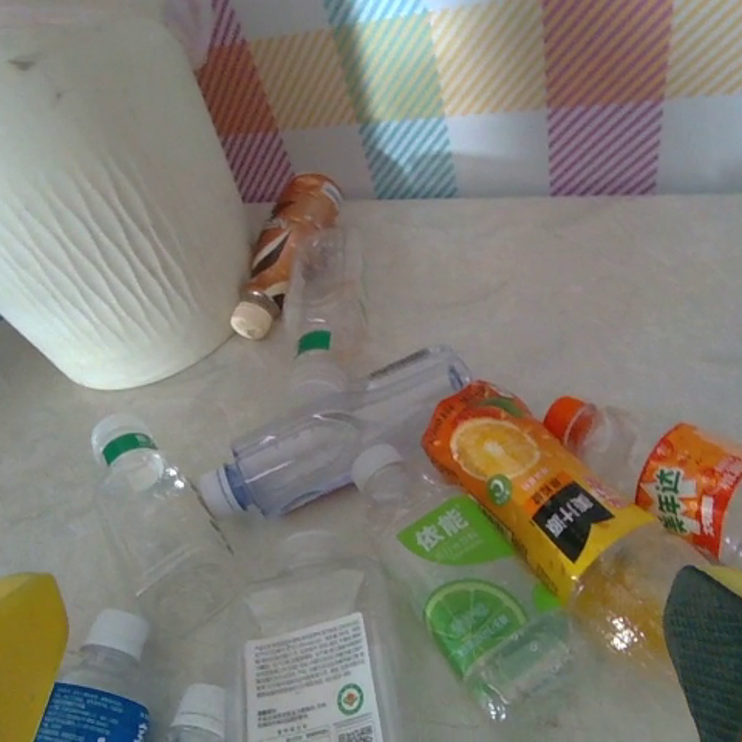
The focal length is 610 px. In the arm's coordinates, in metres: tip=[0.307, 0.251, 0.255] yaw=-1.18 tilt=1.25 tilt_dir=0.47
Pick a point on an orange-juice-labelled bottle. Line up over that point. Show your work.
Orange-juice-labelled bottle: pixel (591, 544)
Spot straight below the gripper: below the image
Offset right in the image ≈ 0.059 m
Offset up in the image ≈ 0.095 m
Image right, in the arm's axes = (cos(yaw), sin(yaw)) = (cos(-1.18), sin(-1.18)) = (0.381, -0.925)
Image up, in the arm's axes = (-sin(yaw), cos(yaw)) = (0.925, 0.381)
Move = offset right × image right + offset up × image up = 0.059 × (0.381, -0.925) + 0.095 × (0.925, 0.381) = (0.110, -0.018) m
Target = tip + move = (0.307, 0.251) + (0.110, -0.018) = (0.417, 0.233) m
Distance to move = √(0.110² + (-0.018)²) = 0.111 m
Lined up before the move (within 0.02 m)? 0.111 ≥ 0.02, so no
